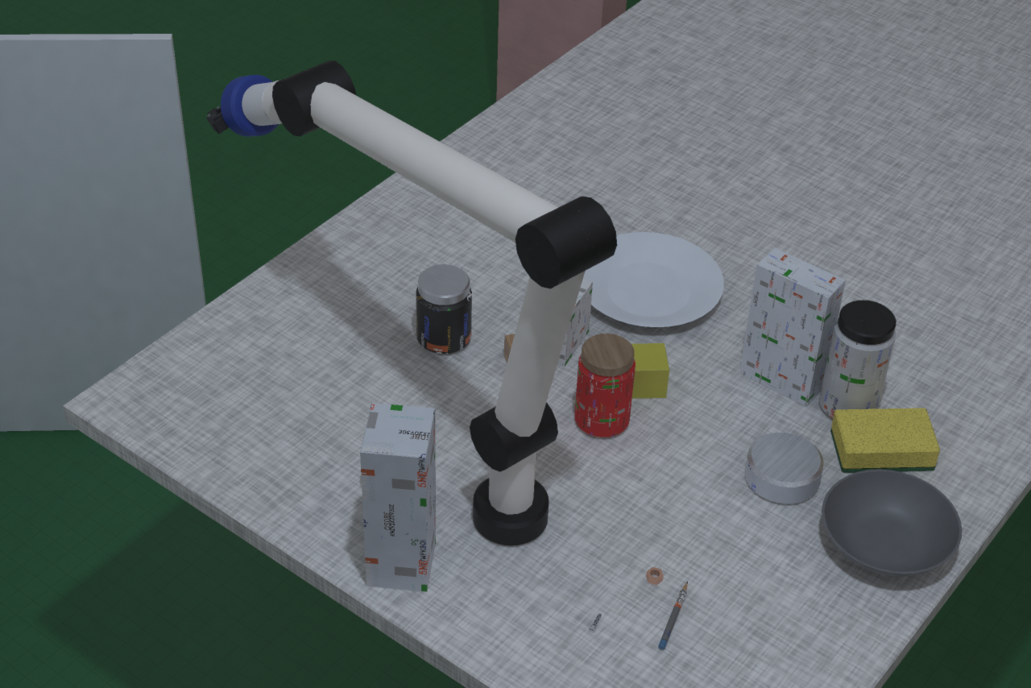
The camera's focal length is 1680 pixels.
The distance between the camera and the spot at (366,502) comes out to 5.5 feet.
Looking at the spot at (185,231) and the plate @ (656,281), the one further back is the spot at (185,231).
The real-world distance between the sponge @ (884,440) and the jar @ (605,385) is approximately 1.1 feet.
The range from the camera to the sponge @ (884,440) is 6.2 feet.
